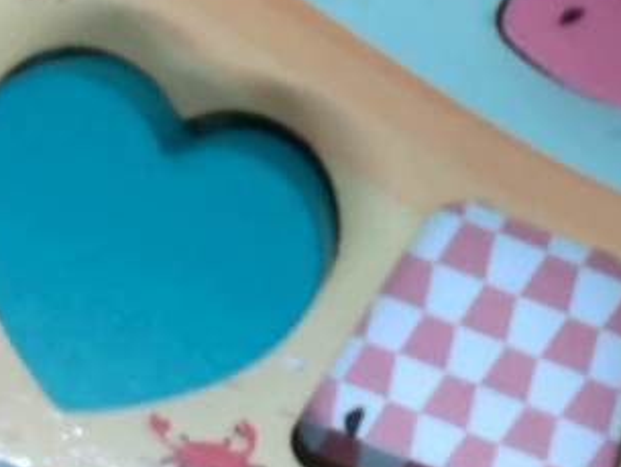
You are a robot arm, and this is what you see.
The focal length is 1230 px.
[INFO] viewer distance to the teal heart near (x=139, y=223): 9.3 cm.
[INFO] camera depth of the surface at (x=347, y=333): 10.0 cm.
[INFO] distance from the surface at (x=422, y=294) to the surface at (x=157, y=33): 2.9 cm.
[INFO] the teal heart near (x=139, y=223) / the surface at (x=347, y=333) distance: 1.9 cm.
